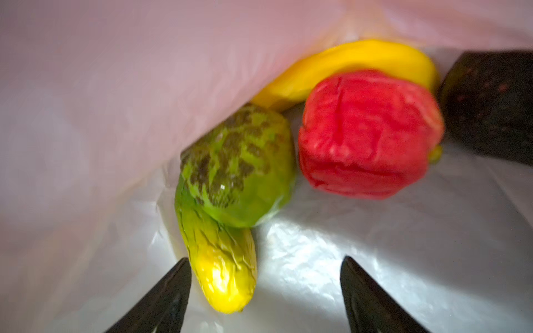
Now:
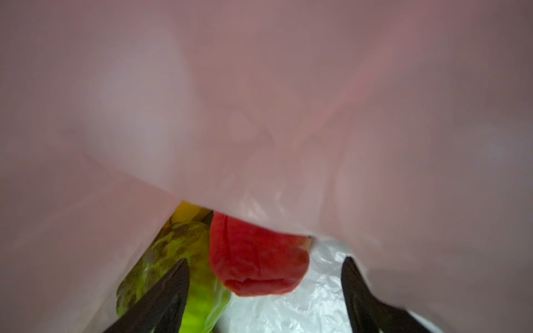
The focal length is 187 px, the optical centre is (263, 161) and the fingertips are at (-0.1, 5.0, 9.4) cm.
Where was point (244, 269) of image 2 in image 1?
[354, 152]
